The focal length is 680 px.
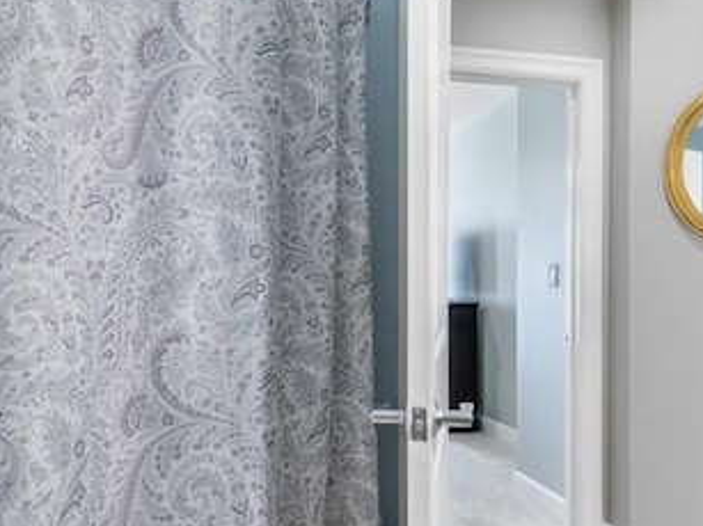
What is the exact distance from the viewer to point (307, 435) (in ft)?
4.78

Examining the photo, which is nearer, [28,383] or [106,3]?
[28,383]

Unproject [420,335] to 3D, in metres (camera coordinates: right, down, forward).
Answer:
(0.11, 0.12, 1.06)

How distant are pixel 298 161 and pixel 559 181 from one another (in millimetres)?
2122

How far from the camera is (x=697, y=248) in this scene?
263 centimetres

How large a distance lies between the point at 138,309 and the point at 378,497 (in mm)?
989

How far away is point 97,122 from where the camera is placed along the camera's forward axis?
1.02 meters

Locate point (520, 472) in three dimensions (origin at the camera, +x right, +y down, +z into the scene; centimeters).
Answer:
(91, 113, 357)

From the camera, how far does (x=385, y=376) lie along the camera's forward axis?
1902mm

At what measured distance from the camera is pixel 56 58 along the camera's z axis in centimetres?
95

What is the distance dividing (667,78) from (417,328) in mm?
2182

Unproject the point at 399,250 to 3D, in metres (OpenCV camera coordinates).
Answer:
(0.13, -0.03, 1.89)

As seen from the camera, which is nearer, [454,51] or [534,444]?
[454,51]

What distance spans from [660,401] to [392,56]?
175cm

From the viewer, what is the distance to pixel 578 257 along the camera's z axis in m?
2.91

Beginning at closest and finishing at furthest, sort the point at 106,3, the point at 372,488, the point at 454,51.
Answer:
the point at 106,3 → the point at 372,488 → the point at 454,51

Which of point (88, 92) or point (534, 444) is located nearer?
point (88, 92)

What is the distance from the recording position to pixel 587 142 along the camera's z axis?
292 centimetres

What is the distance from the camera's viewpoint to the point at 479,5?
2875 millimetres

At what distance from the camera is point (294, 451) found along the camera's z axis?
4.75 ft

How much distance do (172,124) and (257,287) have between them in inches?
12.0

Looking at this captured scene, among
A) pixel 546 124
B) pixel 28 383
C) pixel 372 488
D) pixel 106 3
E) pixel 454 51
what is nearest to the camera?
pixel 28 383

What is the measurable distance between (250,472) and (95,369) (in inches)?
12.9
